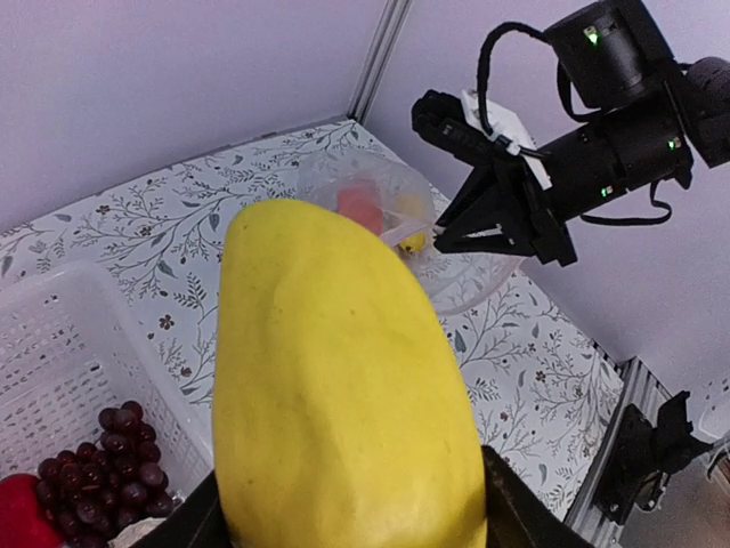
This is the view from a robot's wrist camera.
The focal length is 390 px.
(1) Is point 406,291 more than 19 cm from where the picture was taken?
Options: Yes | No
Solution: No
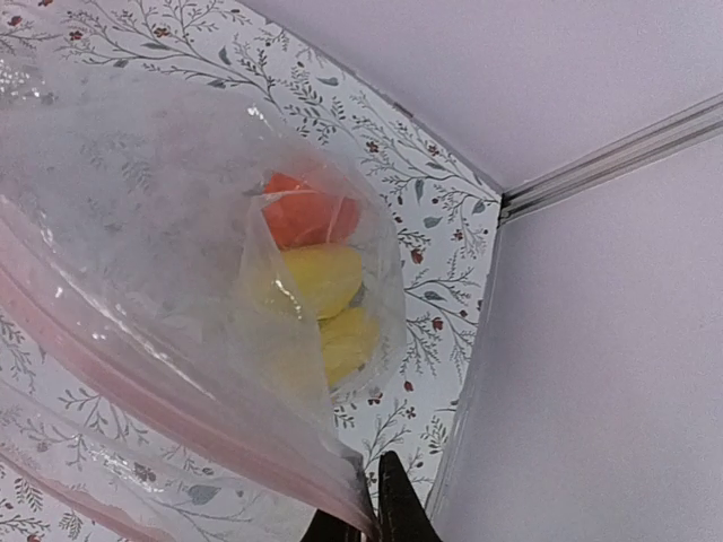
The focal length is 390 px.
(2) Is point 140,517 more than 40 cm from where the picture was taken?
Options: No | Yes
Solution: No
